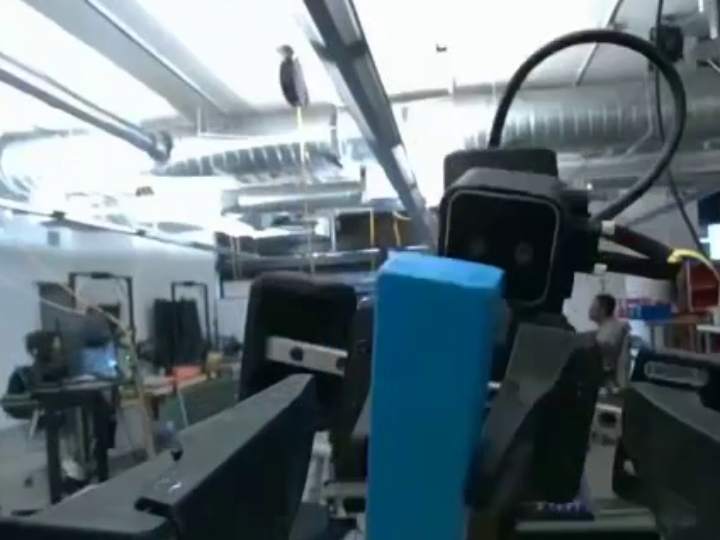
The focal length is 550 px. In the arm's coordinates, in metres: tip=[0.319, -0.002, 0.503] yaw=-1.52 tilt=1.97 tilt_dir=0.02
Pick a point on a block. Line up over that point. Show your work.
Block: pixel (433, 408)
Going straight down, the gripper lands at: (479, 406)
Gap right in the picture ~ -0.010 m
Gap up in the picture ~ 0.009 m
Picture right, in the arm's axes = (cos(yaw), sin(yaw)) = (cos(-1.52), sin(-1.52)) = (0.051, -0.999)
Picture up, in the arm's axes = (-sin(yaw), cos(yaw)) = (0.999, 0.051)
Move = gap right * picture right + gap up * picture up = -0.010 * (0.051, -0.999) + 0.009 * (0.999, 0.051) = (0.008, 0.010) m
New position = tip + move = (0.319, -0.002) + (0.008, 0.010) = (0.327, 0.008) m
Length of the move = sqrt(0.008**2 + 0.010**2) = 0.013 m
Already lined up (within 0.02 m)? 0.013 < 0.02, so yes
